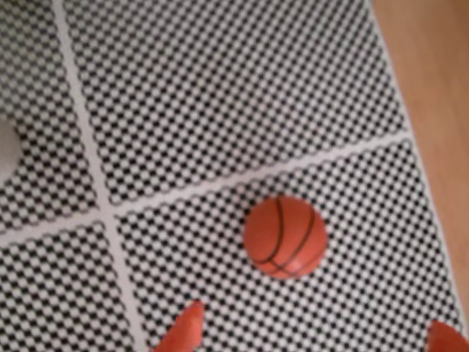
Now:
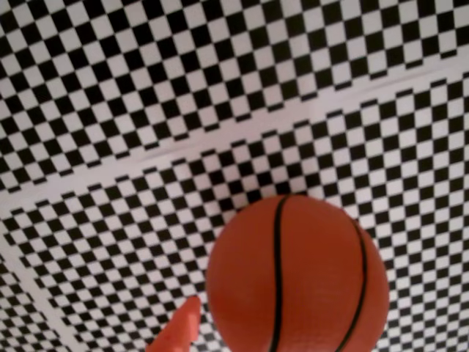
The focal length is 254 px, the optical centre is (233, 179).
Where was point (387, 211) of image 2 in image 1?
[334, 208]
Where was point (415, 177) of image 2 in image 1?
[344, 190]
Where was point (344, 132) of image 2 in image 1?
[307, 167]
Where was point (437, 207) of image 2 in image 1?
[359, 207]
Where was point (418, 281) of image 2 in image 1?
[361, 255]
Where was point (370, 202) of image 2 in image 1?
[325, 203]
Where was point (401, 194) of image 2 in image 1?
[339, 200]
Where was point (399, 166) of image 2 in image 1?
[335, 184]
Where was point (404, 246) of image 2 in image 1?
[348, 230]
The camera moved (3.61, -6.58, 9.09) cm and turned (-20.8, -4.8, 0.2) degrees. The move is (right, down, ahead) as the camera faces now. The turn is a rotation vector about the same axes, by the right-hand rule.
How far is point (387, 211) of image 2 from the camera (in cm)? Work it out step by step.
In image 1: (334, 208)
Lens distortion: small
Corrected for the turn = (334, 208) rotated by (20.8, 4.8, -0.2) degrees = (363, 113)
Disparity in y = 113 - 211 = -98 px
Pixels from centre = 113 - 179 = -66 px
Depth = (focal length × move down - pixels from centre × move ahead) / disparity = (254 × (-6.58) - (-66) × 9.09) / (-98) = (-1671.32 - (-599.94)) / (-98) = -1071.38 / (-98) = 10.9 cm
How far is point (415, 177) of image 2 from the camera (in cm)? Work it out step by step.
In image 1: (344, 190)
Lens distortion: small
Corrected for the turn = (344, 190) rotated by (20.8, 4.8, -0.2) degrees = (377, 93)
Disparity in y = 93 - 177 = -84 px
Pixels from centre = 93 - 179 = -86 px
Depth = (focal length × move down - pixels from centre × move ahead) / disparity = (254 × (-6.58) - (-86) × 9.09) / (-84) = (-1671.32 - (-781.74)) / (-84) = -889.58 / (-84) = 10.6 cm
